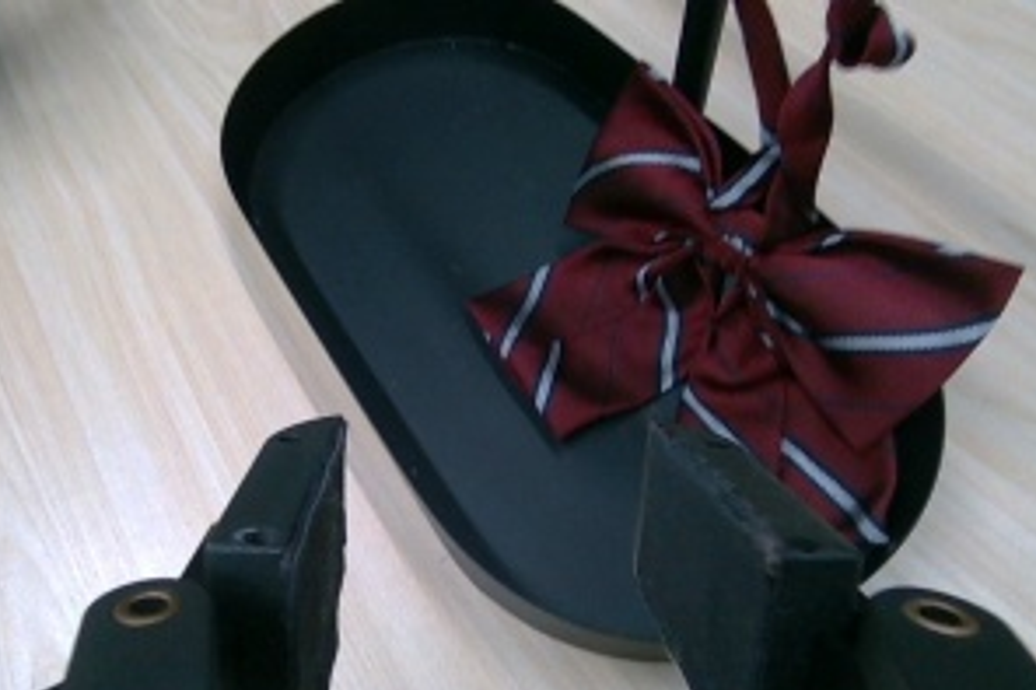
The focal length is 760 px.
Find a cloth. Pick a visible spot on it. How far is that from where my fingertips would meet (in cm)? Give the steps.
Where the fingertips would meet: pixel (479, 464), depth: about 11.2 cm
Cloth: pixel (810, 323), depth: about 20.7 cm
Ahead = object depth - fingertip depth = 20.7 - 11.2 = 9.5 cm
Right of the fingertips: about 9.8 cm
Down from the fingertips: about -3.3 cm
Distance = sqrt(ahead^2 + right^2 + down^2) = sqrt(9.5^2 + 9.8^2 + (-3.3)^2) = 14.0 cm
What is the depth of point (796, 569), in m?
0.069
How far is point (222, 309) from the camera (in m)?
0.294
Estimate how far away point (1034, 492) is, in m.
0.221
